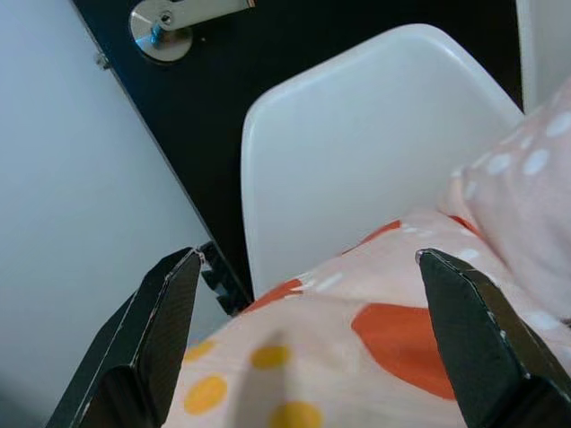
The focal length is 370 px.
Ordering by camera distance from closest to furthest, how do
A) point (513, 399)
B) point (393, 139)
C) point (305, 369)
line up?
point (513, 399), point (305, 369), point (393, 139)

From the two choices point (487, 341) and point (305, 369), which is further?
point (305, 369)

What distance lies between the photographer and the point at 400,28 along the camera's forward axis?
436 millimetres

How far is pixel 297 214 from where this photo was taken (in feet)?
1.541

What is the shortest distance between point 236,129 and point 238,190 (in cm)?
8.4

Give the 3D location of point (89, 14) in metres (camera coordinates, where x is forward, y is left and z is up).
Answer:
(0.416, 0.223, 0.227)

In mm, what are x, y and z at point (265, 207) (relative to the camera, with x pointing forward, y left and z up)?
(483, 26, 8)

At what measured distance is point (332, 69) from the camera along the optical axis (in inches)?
18.30

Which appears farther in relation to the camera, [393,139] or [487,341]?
[393,139]

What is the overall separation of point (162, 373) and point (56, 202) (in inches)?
21.55

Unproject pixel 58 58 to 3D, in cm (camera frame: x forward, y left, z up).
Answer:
(48.9, 30.4, 20.8)

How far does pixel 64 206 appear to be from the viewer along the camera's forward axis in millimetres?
534

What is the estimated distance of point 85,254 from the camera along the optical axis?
55.5 cm

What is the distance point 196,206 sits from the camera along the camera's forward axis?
515mm

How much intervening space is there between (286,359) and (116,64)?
1.403ft

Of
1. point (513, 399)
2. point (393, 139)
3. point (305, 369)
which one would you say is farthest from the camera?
point (393, 139)

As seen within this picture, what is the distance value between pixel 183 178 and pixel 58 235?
0.214 m

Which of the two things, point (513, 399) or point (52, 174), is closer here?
point (513, 399)

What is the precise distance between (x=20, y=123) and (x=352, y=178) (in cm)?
45.1

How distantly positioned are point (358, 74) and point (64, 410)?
459 millimetres

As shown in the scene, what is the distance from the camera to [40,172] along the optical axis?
0.516 meters

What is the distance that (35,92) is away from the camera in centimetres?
49.3

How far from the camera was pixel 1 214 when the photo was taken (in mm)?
507
